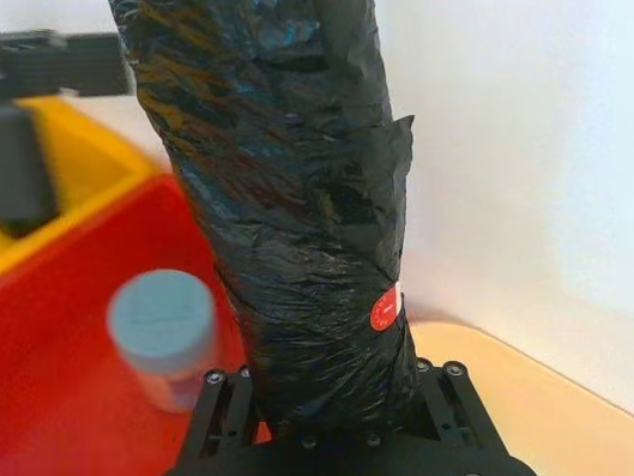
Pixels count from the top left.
Between the blue-capped jar at (164, 335) and point (173, 200), the one that lies farther from the camera is point (173, 200).
Along the depth axis, point (247, 462) lies beyond the garbage bag at (284, 181) by 0.9 inches.
Point (481, 134) lies at roughly 7.2 inches from the camera.
